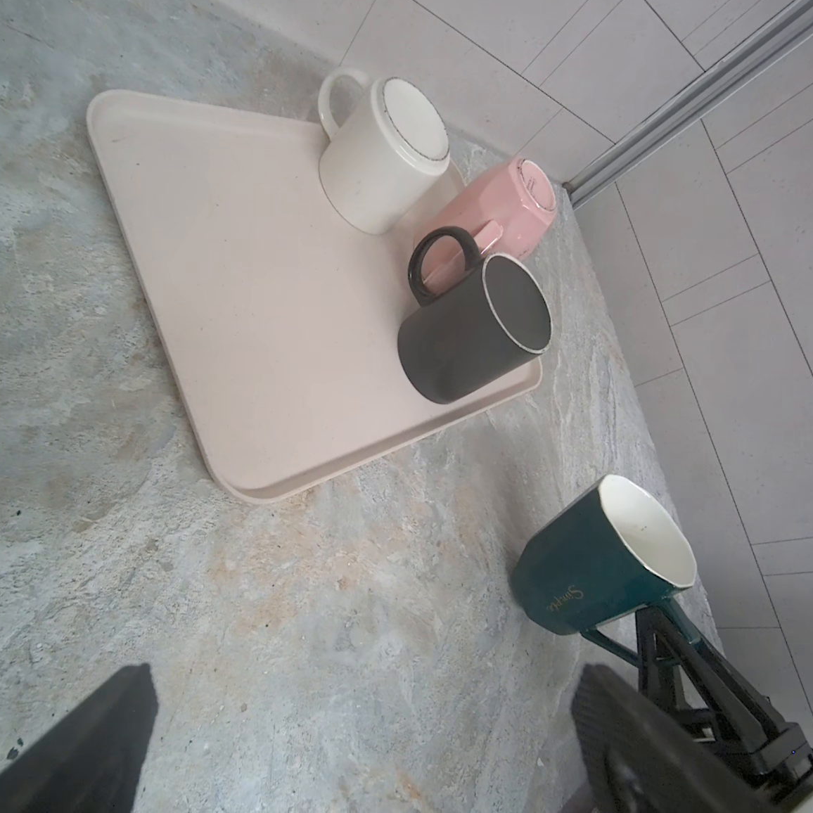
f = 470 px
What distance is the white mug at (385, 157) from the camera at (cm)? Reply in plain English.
From the lens, the white mug at (385, 157) is about 35.9 cm away.
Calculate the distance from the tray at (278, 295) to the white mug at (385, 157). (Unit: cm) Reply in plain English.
The tray at (278, 295) and the white mug at (385, 157) sit about 13.1 cm from each other.
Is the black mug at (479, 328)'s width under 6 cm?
No.
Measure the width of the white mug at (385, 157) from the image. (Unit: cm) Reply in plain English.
The white mug at (385, 157) is roughly 10.2 cm across.
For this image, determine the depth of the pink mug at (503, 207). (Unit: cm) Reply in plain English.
Along the camera's viewing axis, the pink mug at (503, 207) is 38.1 cm out.
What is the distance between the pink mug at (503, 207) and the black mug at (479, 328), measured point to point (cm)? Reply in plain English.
From the pink mug at (503, 207) to the black mug at (479, 328) it is 11.3 cm.
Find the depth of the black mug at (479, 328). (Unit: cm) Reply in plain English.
The camera sees the black mug at (479, 328) at a depth of 33.6 cm.
